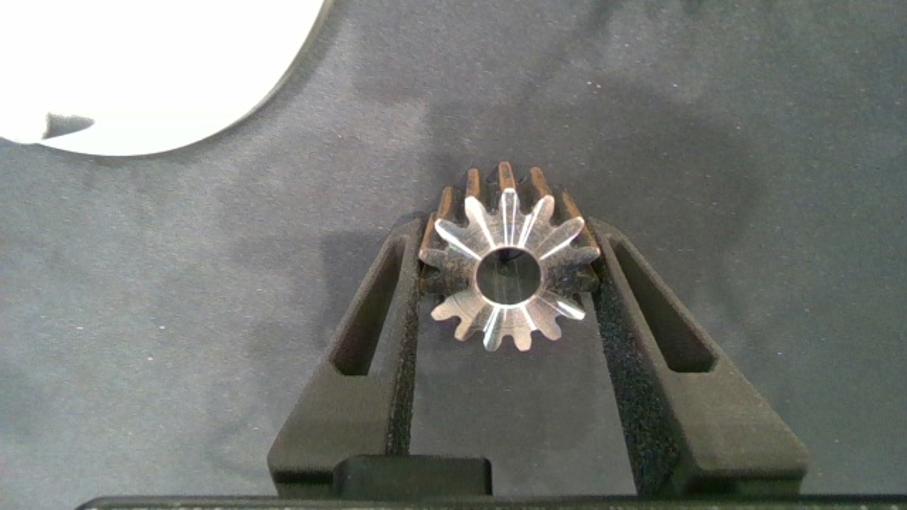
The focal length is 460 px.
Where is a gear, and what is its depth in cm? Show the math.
Position in the image: (515, 268)
Endpoints: (483, 336), (541, 172)
Apparent span = sqrt((541 - 483)^2 + (336 - 172)^2) = 174 px
True span ≈ 4.3 cm
Distance from the camera = focal length * true span / apparent span = 460 * 4.3 / 174 = 11.4 cm
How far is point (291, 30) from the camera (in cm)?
10.4
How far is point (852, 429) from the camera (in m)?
0.148
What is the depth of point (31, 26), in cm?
10.2
